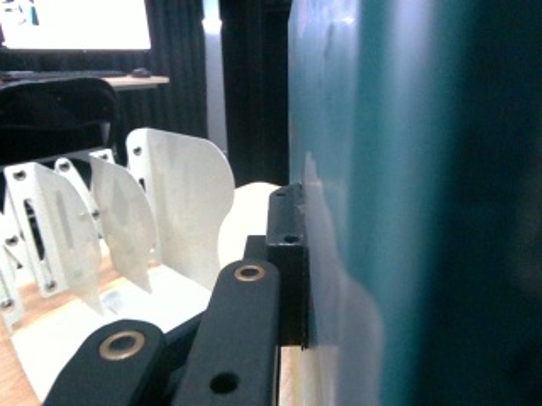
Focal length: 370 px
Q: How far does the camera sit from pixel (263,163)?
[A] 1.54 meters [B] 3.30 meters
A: [A] 1.54 meters
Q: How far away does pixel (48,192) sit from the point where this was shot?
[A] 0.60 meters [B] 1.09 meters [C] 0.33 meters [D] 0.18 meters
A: [C] 0.33 meters
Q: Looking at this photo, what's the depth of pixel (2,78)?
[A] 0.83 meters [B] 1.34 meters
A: [B] 1.34 meters
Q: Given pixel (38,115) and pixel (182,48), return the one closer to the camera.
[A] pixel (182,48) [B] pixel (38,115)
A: [B] pixel (38,115)
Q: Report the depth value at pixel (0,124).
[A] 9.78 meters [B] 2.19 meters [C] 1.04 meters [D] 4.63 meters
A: [C] 1.04 meters
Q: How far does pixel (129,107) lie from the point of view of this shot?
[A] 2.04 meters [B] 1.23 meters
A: [A] 2.04 meters
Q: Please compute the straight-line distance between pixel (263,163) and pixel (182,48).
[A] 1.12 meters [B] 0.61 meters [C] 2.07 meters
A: [A] 1.12 meters
